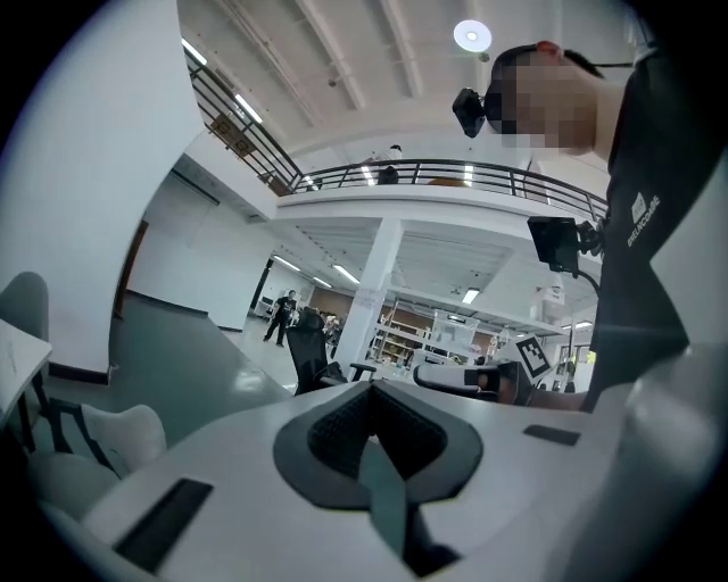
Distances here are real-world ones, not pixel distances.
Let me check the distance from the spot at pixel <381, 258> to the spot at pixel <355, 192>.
1.06 m
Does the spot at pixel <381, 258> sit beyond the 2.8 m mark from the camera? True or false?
false
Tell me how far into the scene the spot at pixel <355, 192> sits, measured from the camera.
2.09 m
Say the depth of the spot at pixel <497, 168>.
1.73 m
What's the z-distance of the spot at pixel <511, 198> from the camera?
1.32 m
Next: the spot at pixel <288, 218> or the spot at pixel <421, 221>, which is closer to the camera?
the spot at pixel <421, 221>
